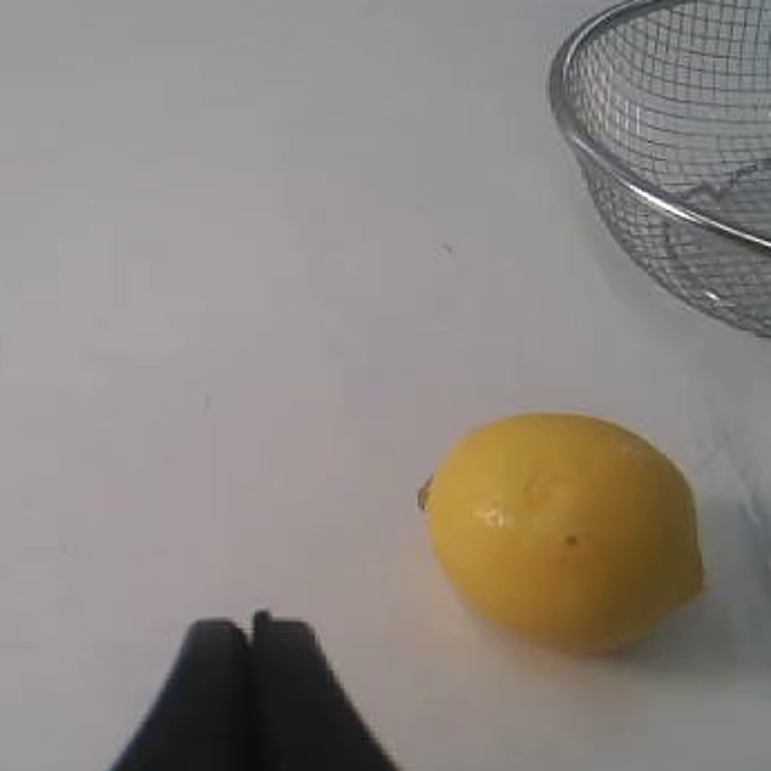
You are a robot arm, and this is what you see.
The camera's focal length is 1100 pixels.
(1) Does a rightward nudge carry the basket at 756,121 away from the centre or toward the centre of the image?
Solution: away from the centre
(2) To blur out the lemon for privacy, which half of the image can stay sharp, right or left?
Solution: left
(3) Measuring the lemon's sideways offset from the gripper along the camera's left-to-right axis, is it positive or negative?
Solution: positive
